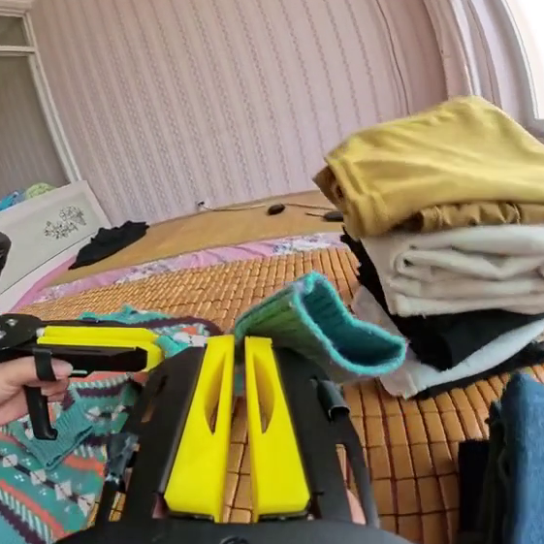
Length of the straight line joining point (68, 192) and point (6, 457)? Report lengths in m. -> The distance is about 2.349 meters.
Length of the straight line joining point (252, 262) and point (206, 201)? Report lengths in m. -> The distance is about 1.509 meters.
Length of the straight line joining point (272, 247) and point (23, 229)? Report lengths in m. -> The distance is about 1.844 meters.
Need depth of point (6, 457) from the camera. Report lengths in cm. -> 29.5 centimeters, roughly.
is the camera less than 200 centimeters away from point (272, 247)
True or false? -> True.
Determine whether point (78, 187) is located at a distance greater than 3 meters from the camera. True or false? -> False.
